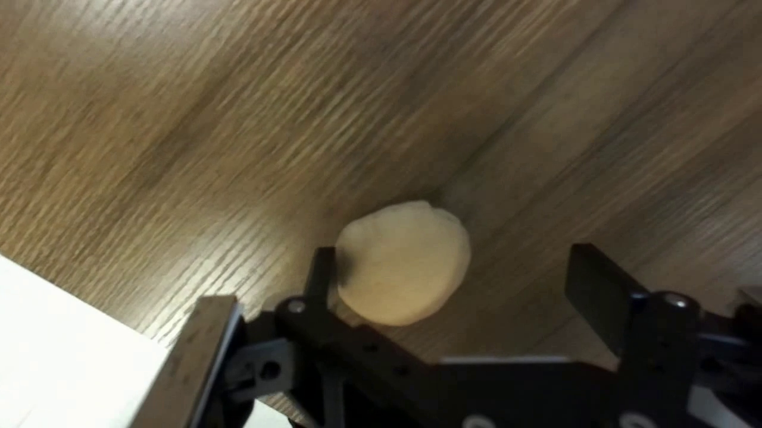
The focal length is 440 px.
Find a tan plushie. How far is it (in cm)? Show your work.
Position in the image: (403, 261)
Edges: (337, 291), (468, 235)
Size in pixels = sqrt((468 - 337)^2 + (291 - 235)^2) = 142 px
Real size: about 5.2 cm
Depth = focal length * real size / size in pixels = 440 * 5.2 / 142 = 16.1 cm
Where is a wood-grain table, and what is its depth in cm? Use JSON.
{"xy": [238, 119], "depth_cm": 15.4}
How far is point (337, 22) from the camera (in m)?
0.14
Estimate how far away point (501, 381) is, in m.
0.09
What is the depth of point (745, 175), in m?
0.17
